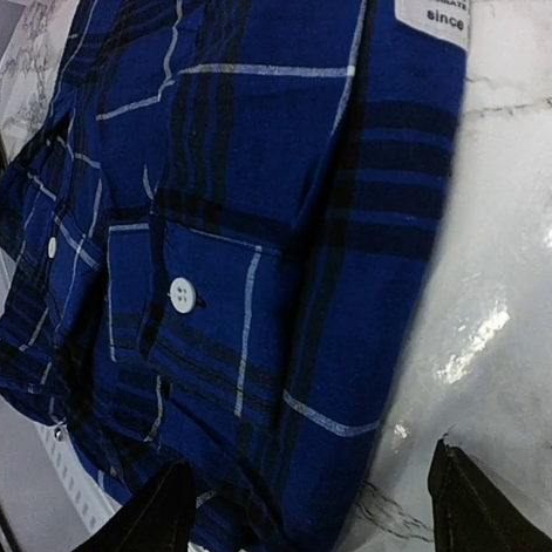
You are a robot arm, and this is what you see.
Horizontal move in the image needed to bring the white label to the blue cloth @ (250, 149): left.
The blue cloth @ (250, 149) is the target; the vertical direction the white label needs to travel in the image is down.
